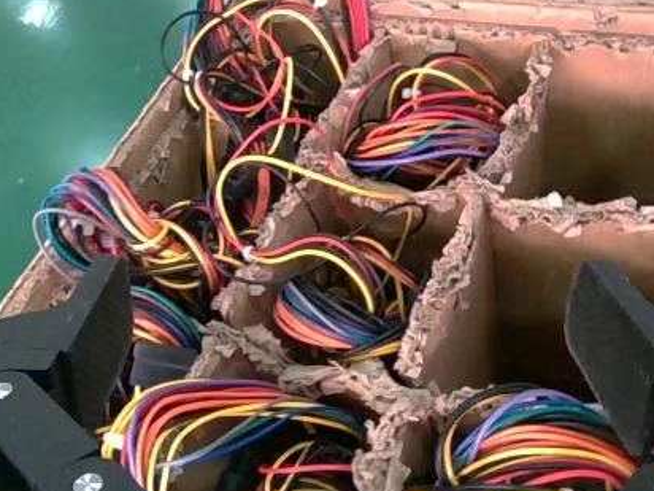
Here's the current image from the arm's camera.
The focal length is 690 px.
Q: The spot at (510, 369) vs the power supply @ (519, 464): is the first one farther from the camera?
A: Yes.
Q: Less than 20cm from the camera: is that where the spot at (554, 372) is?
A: No.
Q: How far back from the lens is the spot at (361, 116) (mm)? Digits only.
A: 329
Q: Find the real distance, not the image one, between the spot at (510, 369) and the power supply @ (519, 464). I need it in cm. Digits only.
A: 17.3
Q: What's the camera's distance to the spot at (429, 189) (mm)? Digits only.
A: 292
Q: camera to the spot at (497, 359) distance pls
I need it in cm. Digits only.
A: 35.0
